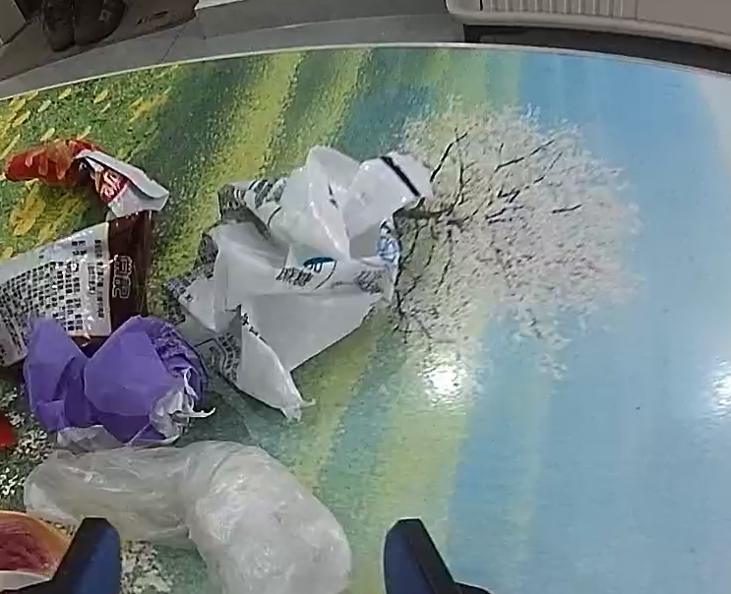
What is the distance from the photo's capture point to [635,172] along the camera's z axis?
22.0 cm

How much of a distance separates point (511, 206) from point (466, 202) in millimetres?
16

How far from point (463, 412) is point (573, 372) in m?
0.036

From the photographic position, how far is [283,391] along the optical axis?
0.542 ft

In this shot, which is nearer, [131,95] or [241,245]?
[241,245]

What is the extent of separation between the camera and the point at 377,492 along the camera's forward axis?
0.156 metres

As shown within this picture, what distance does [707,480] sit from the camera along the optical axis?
0.144m

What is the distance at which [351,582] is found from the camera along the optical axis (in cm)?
14.0

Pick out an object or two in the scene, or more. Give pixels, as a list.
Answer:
- clear bag (251, 532)

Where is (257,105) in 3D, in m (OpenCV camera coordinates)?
(-0.049, -0.094, 0.281)

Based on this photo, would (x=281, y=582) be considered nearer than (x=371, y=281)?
Yes

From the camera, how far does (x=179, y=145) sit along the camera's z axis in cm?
27.1

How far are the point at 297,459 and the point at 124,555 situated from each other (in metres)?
0.057

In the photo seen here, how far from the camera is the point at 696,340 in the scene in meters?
0.172

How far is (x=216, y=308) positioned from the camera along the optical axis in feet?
0.542

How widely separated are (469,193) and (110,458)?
0.154m

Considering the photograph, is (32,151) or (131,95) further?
(131,95)

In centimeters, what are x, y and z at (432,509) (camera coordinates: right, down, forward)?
(1.9, 5.4, 15.0)
